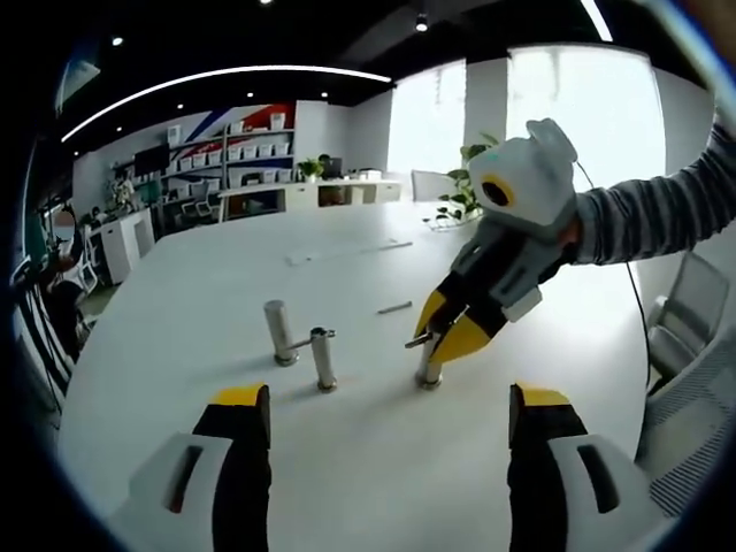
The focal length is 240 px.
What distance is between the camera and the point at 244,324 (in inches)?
10.72

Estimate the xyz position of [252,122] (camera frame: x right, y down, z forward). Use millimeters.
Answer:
(-2845, -3426, 3869)

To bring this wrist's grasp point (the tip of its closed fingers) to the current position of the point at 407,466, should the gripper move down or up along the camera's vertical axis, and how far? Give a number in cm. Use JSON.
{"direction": "down", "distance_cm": 7.5}

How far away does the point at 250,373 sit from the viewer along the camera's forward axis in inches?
8.07

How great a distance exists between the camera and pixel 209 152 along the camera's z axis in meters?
3.465

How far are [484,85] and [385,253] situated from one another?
3035 millimetres

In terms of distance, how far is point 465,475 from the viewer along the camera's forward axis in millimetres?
128

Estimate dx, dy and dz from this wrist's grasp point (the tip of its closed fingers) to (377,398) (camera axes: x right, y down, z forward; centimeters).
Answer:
(-0.9, 4.5, 8.1)

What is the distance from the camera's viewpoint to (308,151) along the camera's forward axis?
4.637m

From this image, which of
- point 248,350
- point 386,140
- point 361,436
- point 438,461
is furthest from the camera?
point 386,140

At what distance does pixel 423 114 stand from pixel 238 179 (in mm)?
3675

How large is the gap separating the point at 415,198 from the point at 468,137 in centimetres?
171.1

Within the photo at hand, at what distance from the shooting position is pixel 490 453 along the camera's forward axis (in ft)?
0.467

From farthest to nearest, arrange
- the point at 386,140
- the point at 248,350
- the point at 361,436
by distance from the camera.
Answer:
the point at 386,140 > the point at 248,350 > the point at 361,436

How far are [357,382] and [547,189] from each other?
0.221 metres

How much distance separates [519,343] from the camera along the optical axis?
0.266 meters

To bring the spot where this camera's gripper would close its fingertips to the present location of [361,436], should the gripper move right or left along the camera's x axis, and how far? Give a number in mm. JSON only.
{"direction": "left", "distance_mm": 21}

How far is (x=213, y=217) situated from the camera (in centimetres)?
357.1

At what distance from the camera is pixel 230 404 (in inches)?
2.93

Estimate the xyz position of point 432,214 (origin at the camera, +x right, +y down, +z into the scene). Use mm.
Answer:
(210, -286, 1007)

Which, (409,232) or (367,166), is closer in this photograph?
(409,232)

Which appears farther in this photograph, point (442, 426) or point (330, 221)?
point (330, 221)

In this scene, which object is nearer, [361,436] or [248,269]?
[361,436]

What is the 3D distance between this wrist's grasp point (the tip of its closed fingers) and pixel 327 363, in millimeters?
87

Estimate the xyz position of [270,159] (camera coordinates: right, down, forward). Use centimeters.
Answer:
(-233.3, -250.9, 418.1)

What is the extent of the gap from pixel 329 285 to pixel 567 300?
0.441 meters
